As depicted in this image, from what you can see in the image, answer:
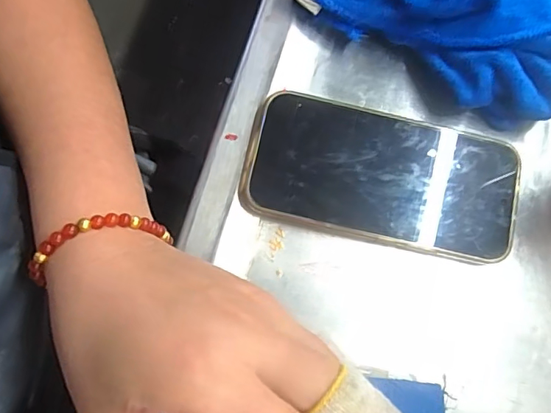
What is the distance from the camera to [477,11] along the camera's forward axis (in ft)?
0.877

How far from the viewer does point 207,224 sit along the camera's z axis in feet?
0.926

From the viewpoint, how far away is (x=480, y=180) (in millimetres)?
285

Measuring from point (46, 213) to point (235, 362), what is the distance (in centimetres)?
10.9

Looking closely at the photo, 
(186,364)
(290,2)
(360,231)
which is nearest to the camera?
(186,364)

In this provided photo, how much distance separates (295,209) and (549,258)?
160 mm

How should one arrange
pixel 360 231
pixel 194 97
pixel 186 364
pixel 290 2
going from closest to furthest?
pixel 186 364 → pixel 360 231 → pixel 290 2 → pixel 194 97

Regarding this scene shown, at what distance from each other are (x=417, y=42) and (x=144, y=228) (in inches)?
7.86

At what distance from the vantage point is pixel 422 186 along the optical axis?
0.284 meters

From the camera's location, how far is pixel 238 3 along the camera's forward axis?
3.605ft

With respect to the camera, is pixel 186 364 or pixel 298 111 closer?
pixel 186 364

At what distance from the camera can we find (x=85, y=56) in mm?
268

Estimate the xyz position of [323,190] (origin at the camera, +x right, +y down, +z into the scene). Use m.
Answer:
(0.028, -0.009, 0.282)

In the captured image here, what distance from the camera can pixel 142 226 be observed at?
22.4 cm

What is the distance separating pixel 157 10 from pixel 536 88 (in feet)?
3.197

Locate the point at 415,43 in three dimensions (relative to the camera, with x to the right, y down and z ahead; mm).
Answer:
(87, -101, 299)

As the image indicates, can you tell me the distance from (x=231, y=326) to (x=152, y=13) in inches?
41.24

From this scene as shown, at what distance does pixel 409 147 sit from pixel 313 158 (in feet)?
0.193

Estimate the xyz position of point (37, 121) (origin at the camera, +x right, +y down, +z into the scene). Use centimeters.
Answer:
(-11.7, -4.2, 23.6)

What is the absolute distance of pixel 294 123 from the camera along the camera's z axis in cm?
29.0

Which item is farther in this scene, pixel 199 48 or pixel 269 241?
pixel 199 48

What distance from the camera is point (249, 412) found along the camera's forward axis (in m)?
0.160

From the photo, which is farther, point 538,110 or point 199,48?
point 199,48
